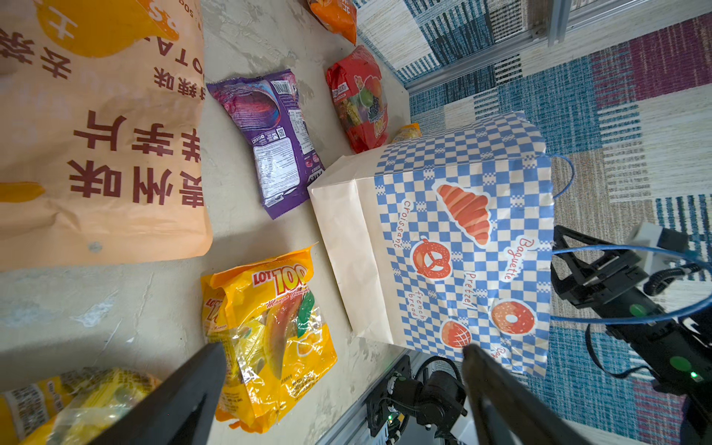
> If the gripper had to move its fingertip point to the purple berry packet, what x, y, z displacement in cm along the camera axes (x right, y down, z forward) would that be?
[-9.8, -18.2, 21.2]
